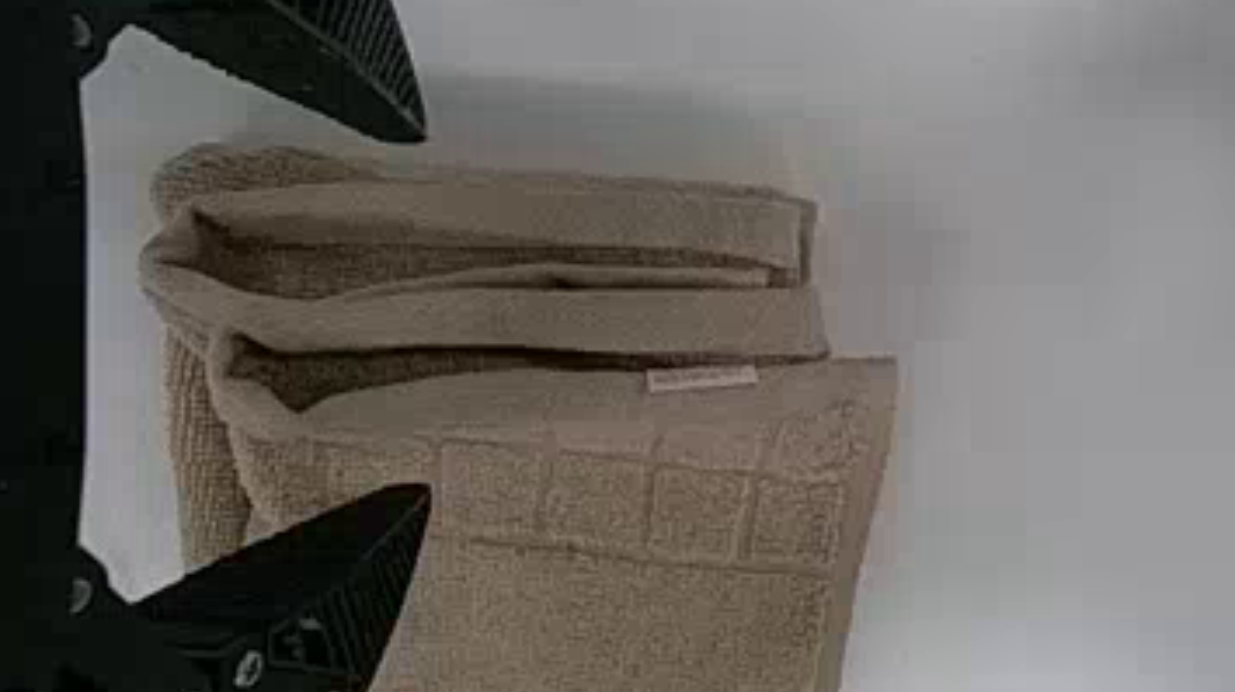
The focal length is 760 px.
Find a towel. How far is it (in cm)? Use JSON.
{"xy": [666, 634], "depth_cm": 22.5}
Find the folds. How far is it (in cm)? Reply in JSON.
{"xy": [544, 314], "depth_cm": 19.4}
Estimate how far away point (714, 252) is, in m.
0.205
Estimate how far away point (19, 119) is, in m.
0.092
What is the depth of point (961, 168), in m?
0.240
